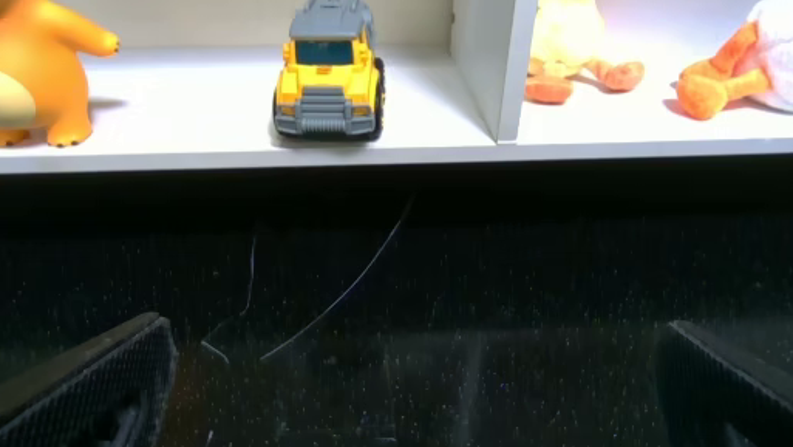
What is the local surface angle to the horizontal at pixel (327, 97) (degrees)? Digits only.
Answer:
58
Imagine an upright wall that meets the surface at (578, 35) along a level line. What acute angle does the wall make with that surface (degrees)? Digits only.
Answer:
27
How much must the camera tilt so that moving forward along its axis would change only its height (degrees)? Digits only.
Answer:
53
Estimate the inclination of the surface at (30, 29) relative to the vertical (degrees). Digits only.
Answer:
11
